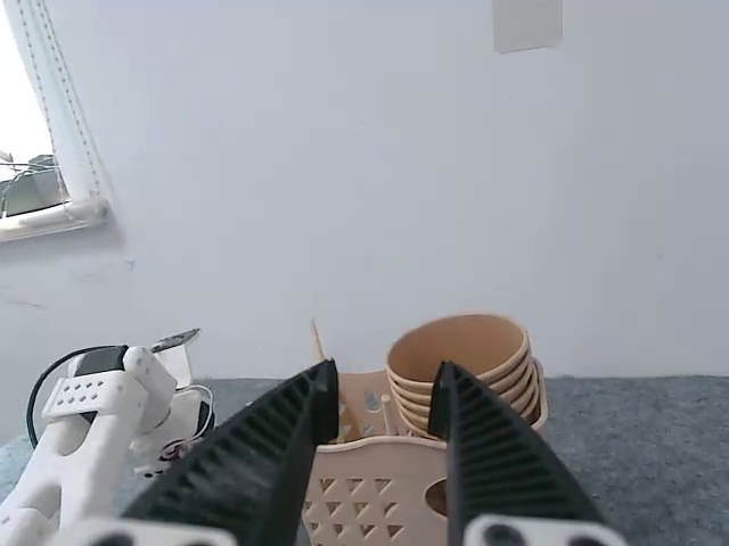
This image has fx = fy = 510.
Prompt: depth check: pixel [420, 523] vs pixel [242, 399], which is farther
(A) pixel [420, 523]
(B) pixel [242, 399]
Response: (B)

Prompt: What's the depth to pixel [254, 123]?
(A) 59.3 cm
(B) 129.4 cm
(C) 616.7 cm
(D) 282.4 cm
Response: (A)

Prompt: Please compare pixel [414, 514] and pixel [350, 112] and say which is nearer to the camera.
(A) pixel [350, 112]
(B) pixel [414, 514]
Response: (B)

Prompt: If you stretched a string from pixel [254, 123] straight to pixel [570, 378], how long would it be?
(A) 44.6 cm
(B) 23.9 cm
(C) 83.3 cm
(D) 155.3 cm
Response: (A)

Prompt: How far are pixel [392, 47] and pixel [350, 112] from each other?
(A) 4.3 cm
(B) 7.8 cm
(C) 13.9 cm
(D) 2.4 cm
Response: (B)

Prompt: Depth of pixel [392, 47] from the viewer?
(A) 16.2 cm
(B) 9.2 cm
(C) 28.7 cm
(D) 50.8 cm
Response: (D)

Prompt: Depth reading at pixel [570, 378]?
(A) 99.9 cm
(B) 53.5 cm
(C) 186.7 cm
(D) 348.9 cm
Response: (B)

